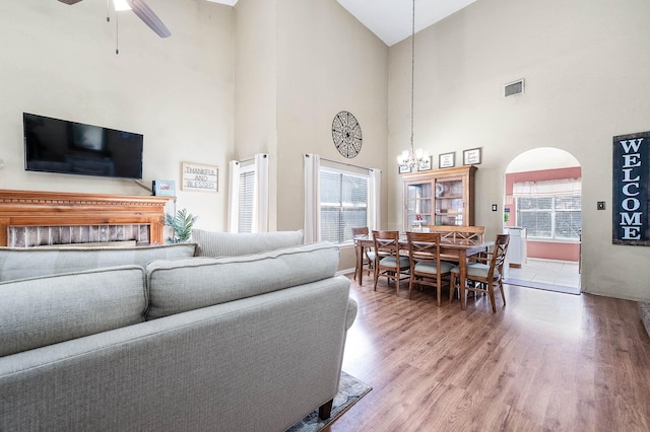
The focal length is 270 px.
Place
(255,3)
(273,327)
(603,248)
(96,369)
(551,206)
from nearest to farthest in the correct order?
(96,369)
(273,327)
(603,248)
(255,3)
(551,206)

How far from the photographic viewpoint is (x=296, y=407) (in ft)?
4.08

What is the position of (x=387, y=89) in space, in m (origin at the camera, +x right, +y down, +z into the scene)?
(1.39, -2.82, 6.07)

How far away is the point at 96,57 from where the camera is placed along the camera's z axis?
3613 mm

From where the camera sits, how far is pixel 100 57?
363 cm

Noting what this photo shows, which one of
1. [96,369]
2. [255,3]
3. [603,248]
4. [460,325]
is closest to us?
[96,369]

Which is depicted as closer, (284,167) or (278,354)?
(278,354)

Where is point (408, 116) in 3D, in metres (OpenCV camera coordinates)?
(1.76, -2.10, 5.70)

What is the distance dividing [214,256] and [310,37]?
4397mm

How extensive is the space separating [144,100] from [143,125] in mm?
360

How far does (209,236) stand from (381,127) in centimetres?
525

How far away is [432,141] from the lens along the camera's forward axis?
17.5 ft

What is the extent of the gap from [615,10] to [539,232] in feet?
15.0

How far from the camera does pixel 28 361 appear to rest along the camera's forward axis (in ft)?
2.07

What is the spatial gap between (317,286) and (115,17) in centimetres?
482

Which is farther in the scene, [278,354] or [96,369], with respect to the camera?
[278,354]

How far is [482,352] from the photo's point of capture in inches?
85.1

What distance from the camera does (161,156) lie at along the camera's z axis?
13.6 ft

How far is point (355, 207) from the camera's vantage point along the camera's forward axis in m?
5.39

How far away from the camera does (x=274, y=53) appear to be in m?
4.00

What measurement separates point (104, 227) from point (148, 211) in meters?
0.54

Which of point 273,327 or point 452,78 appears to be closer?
point 273,327

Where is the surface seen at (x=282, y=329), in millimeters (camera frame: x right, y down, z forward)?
(-174, 467, 1121)
